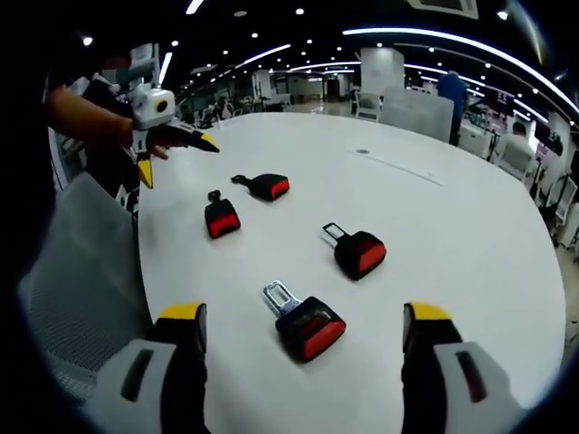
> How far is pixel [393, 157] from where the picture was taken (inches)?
It's roughly 19.5 inches from the lens.
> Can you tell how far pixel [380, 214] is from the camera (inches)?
Pixel [380, 214] sits about 11.5 inches away.
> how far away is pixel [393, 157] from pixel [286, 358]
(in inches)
Best guess: 22.1 inches.
